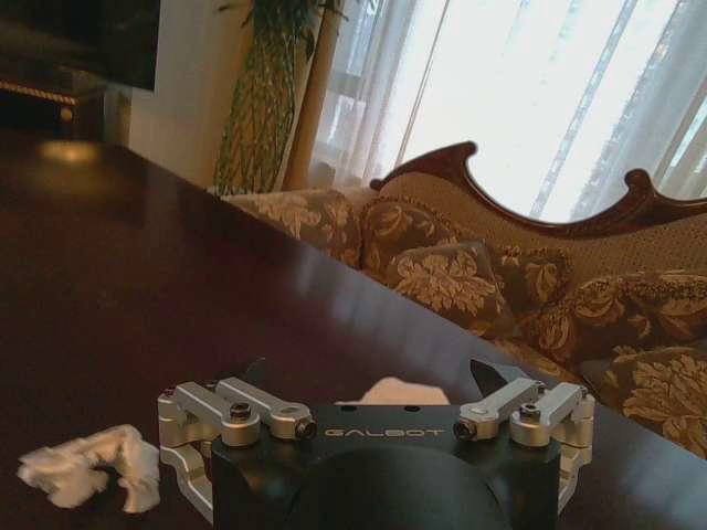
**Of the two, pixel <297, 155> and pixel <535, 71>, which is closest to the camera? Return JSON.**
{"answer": "pixel <535, 71>"}

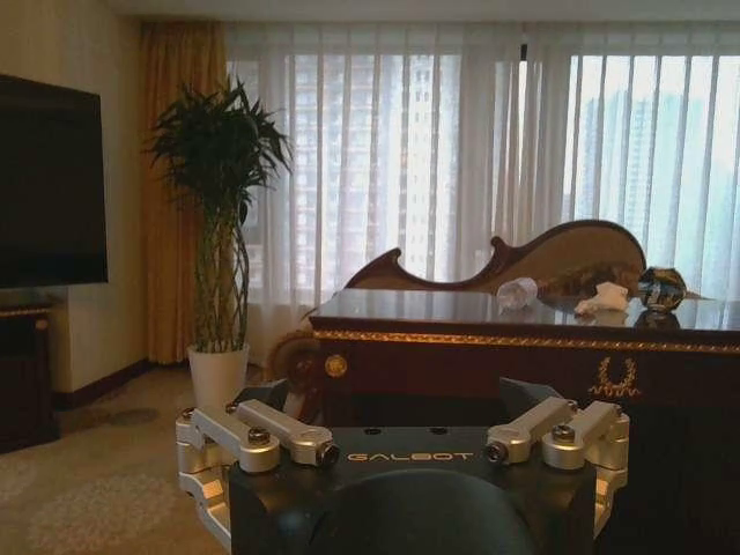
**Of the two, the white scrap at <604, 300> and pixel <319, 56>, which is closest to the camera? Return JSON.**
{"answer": "white scrap at <604, 300>"}

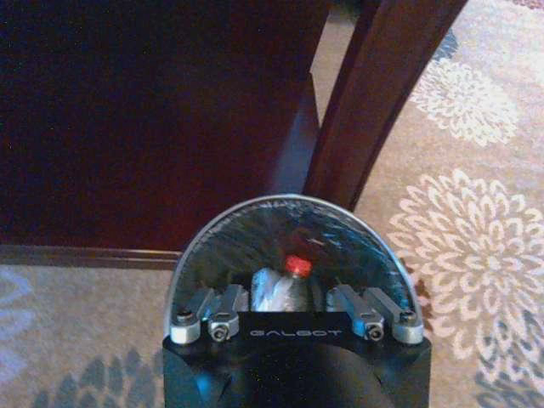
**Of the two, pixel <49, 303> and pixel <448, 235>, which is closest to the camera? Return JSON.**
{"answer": "pixel <49, 303>"}

